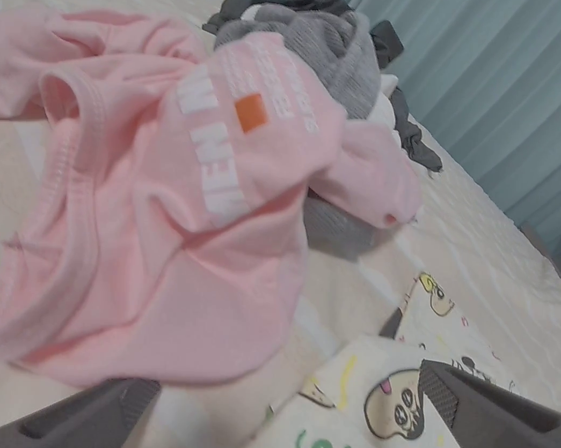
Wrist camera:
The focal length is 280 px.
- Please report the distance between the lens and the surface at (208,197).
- Looking through the camera, the surface at (208,197) is about 113 millimeters away.
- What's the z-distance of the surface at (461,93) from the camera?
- The range from the camera to the surface at (461,93) is 1041 millimeters.
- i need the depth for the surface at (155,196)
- Measured from the camera, the surface at (155,196) is 112 millimeters away.
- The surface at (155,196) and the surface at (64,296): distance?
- The distance of the surface at (155,196) from the surface at (64,296) is about 55 millimeters.
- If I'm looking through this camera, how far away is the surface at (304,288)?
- From the lens, the surface at (304,288) is about 155 millimeters away.
